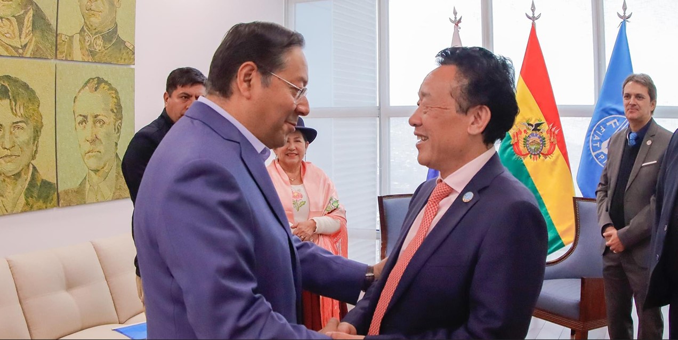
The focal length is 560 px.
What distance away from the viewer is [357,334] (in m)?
1.62

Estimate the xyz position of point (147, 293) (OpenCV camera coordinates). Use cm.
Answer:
(-43, 28, 127)

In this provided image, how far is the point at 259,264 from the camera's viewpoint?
1263 millimetres

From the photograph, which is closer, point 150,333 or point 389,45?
point 150,333

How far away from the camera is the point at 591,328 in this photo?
3725 mm

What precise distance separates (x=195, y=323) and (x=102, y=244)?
2.67m

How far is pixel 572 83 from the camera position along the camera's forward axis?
4.81 m

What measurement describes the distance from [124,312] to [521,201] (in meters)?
2.81

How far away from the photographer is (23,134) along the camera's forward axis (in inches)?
127

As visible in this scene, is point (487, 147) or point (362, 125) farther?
point (362, 125)

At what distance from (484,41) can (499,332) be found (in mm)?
4105

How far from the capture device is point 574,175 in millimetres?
4852

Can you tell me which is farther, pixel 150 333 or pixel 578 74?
pixel 578 74

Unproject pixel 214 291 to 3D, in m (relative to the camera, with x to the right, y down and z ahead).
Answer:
(-0.25, 0.24, 1.10)

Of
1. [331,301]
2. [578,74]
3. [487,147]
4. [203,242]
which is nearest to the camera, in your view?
[203,242]

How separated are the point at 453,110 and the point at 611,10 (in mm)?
3787

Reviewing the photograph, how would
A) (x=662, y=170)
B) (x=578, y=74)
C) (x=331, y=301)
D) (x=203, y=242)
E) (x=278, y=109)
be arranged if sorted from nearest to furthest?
(x=203, y=242) < (x=278, y=109) < (x=662, y=170) < (x=331, y=301) < (x=578, y=74)

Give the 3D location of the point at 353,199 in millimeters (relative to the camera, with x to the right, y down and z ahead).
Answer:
(146, 289, 5566)

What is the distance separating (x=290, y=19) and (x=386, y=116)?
1506 mm

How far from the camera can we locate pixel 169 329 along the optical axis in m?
1.21

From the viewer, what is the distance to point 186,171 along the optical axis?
3.81 feet

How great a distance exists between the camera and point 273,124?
4.58 feet

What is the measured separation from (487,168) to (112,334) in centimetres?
204
